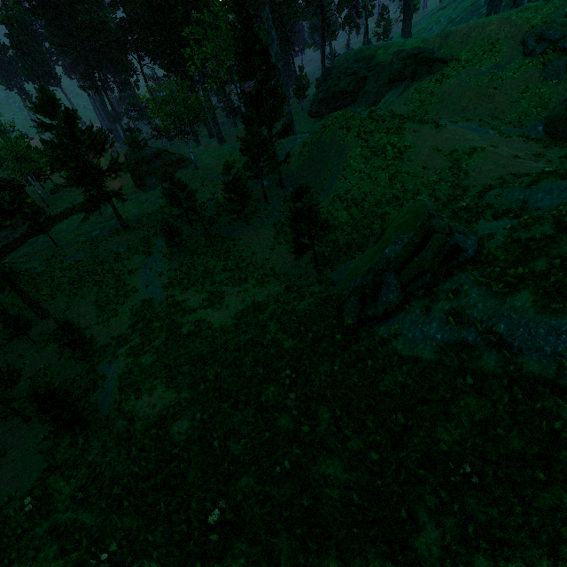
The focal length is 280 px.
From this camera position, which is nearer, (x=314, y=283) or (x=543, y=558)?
(x=543, y=558)

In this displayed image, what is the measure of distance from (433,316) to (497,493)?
17.6 ft

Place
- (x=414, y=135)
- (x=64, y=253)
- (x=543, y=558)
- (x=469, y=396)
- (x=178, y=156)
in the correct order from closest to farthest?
(x=543, y=558), (x=469, y=396), (x=414, y=135), (x=64, y=253), (x=178, y=156)

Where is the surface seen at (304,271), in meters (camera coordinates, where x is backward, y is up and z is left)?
(-20.47, 0.86, -1.50)

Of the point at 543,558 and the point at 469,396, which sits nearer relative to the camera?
the point at 543,558

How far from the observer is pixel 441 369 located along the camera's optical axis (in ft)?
31.1

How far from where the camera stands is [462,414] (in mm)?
8141

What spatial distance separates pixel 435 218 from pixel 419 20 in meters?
89.9

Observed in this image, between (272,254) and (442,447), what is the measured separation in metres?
17.7

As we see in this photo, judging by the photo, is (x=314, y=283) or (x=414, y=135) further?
(x=414, y=135)

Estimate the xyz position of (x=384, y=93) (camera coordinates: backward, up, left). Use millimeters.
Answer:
(-35938, 24089, -12747)

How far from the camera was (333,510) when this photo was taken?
7.72 metres

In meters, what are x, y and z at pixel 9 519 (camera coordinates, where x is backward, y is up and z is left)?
(-11.08, -9.23, 10.71)

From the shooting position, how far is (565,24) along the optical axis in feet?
76.8

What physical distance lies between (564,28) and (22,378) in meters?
48.3

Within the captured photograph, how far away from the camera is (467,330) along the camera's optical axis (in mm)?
9500

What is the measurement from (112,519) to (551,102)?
3815 cm

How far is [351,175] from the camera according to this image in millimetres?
26062

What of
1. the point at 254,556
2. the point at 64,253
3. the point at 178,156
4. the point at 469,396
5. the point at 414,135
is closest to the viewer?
the point at 254,556

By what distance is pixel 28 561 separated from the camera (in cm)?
937

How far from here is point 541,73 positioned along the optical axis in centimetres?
2356

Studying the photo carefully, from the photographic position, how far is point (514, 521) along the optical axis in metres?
6.05

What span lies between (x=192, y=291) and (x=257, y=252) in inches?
241
